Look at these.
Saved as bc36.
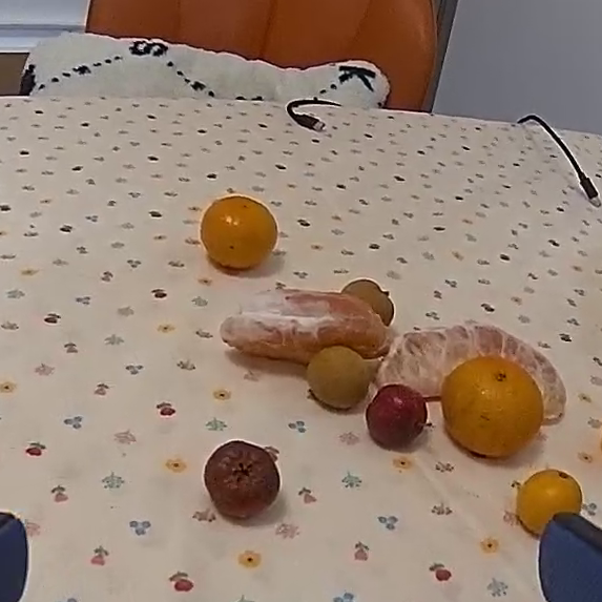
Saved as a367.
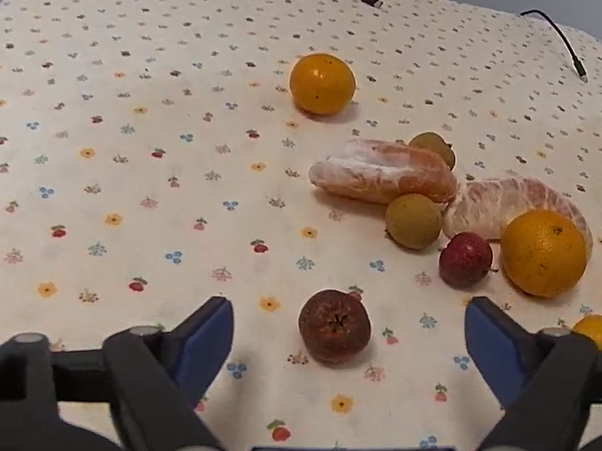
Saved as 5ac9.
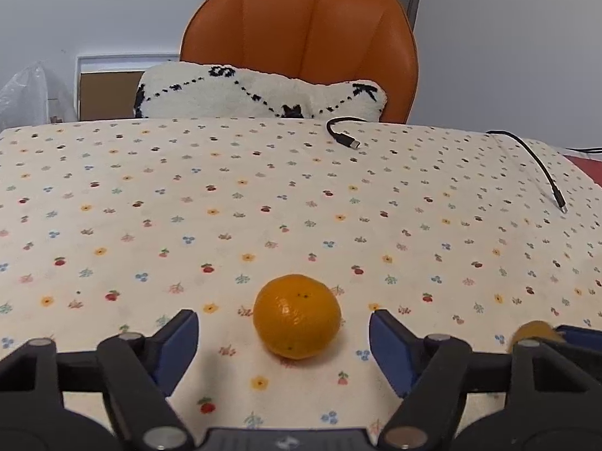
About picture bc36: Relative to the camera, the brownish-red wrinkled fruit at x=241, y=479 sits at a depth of 10 in.
